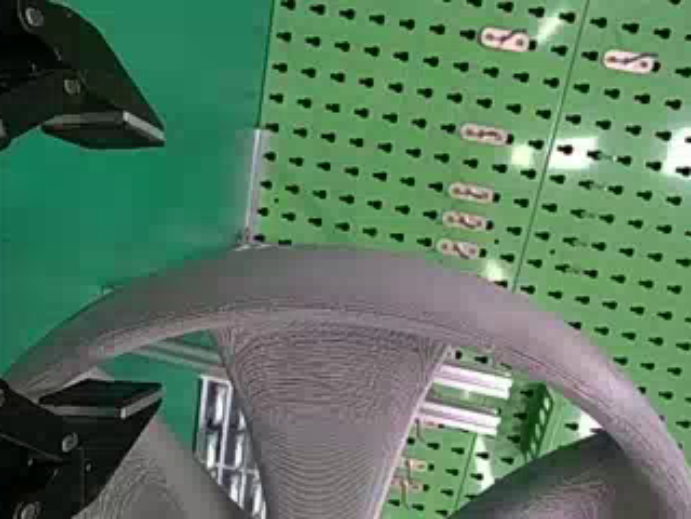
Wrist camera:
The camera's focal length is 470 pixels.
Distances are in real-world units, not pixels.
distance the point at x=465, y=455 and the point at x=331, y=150 0.645 m.
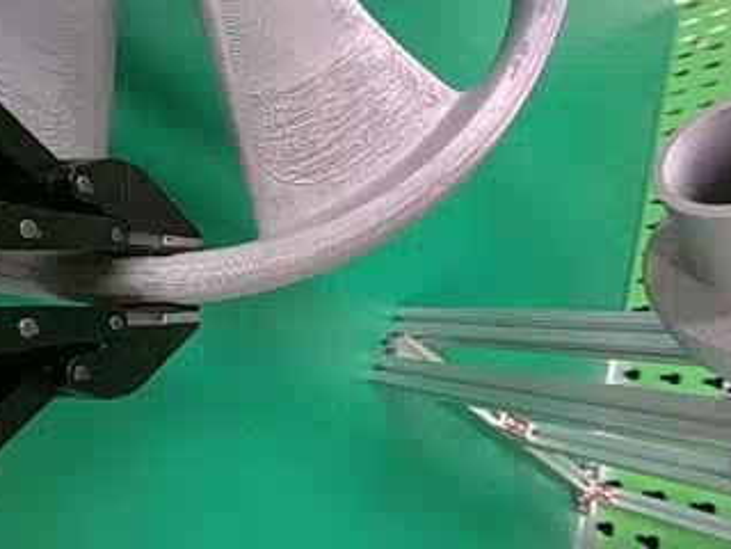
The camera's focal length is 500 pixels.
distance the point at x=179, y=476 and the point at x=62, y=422 0.067 m.
